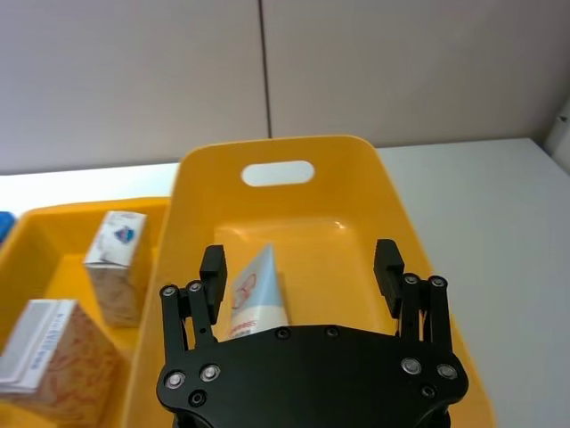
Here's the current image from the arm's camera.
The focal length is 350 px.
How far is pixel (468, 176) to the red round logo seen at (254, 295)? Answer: 0.376 m
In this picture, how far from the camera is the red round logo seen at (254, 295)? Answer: 0.318 m
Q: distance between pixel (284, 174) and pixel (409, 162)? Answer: 0.195 m
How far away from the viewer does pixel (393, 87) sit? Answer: 0.446 m
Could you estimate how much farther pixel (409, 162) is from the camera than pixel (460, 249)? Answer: 0.122 m
